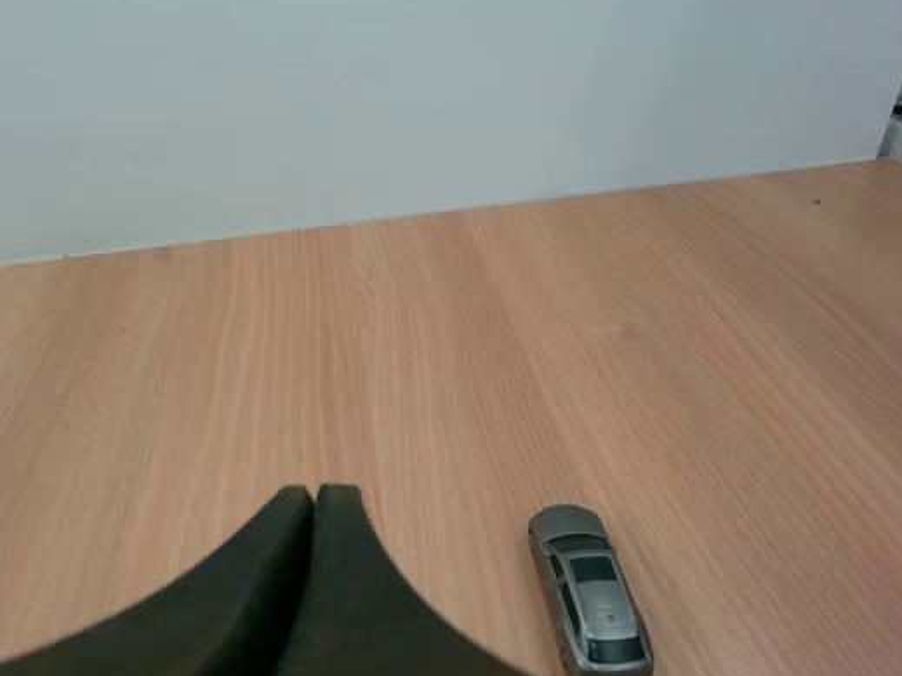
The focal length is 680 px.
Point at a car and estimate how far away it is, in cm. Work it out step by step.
Position in the image: (595, 614)
Endpoints: (551, 611), (626, 586)
Size in the image = √((626 − 551)² + (611 − 586)²) = 79 px
True size ≈ 2.6 cm
Depth = focal length × true size / size in the image = 680 × 2.6 / 79 = 22.4 cm
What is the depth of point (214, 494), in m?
0.291
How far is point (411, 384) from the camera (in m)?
0.340
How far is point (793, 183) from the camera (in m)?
0.492
